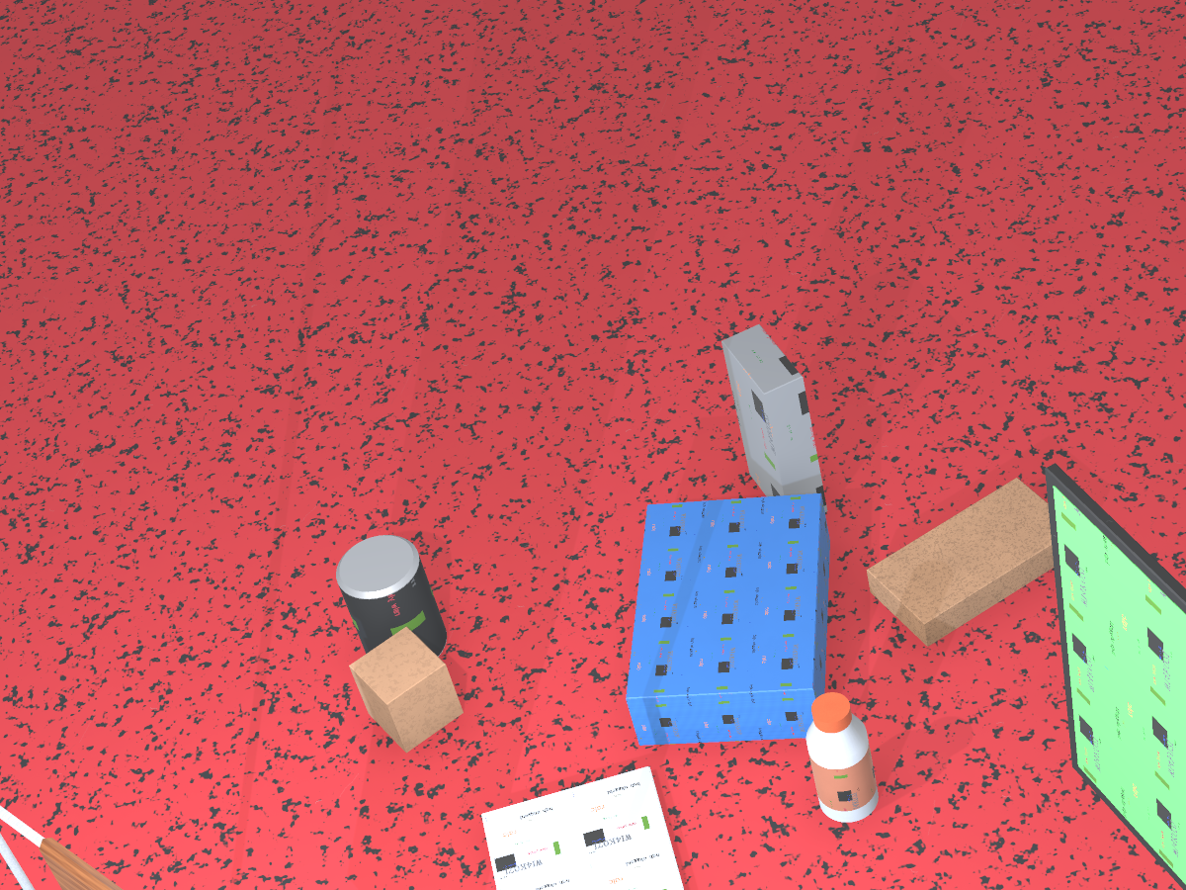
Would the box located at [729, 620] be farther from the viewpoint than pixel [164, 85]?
No.

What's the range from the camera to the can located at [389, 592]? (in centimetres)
203 centimetres from the camera.

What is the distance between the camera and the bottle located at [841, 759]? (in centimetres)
Estimated at 184 centimetres.

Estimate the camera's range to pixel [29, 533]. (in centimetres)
Looks like 234 centimetres.

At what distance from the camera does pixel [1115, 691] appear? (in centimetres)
That's 158 centimetres.

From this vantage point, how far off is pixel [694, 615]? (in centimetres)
About 200 centimetres.

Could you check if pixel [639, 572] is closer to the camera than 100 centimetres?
No.

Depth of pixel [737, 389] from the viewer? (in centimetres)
Pixel [737, 389] sits about 210 centimetres away.

